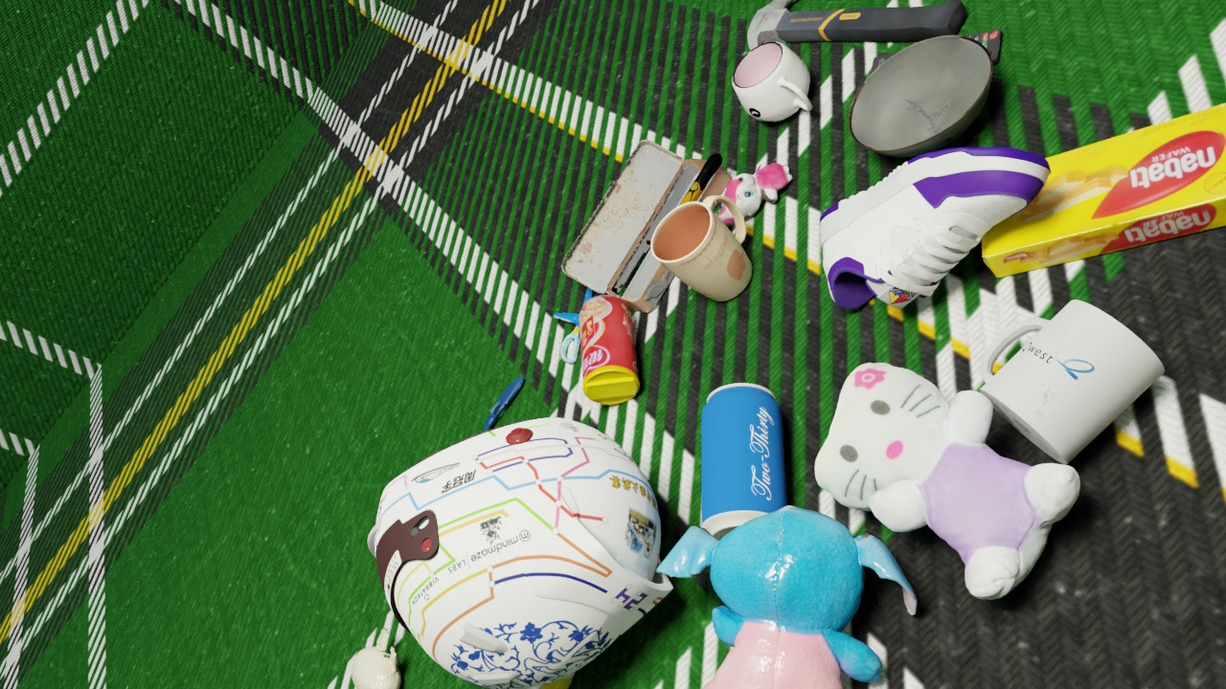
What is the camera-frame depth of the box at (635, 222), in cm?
114.1
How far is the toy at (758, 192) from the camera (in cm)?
106.0
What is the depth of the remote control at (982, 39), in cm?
97.9
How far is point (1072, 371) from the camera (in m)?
0.65
